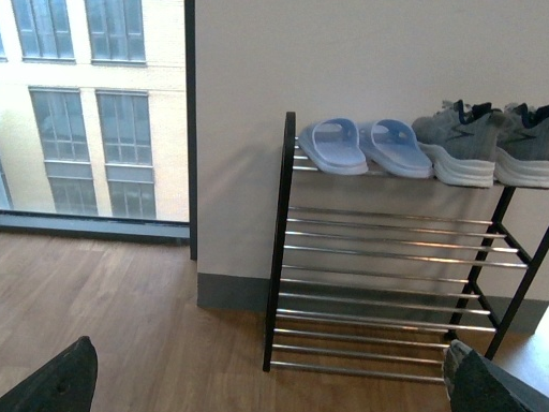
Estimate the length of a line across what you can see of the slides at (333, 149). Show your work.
Physical span: about 9.6 cm
Edge pixels: (307, 156), (358, 143)
Span in pixels = sqrt((358 - 307)^2 + (156 - 143)^2) = 53 px
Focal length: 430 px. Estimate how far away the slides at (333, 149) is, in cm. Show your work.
Distance = focal length * physical span / span in pixels = 430 * 9.6 / 53 = 77.9 cm
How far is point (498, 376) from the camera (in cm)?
8.3
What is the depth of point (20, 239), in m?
1.513
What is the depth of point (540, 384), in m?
0.939
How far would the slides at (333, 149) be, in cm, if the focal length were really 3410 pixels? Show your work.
Distance = focal length * physical span / span in pixels = 3410 * 9.6 / 53 = 617.7 cm
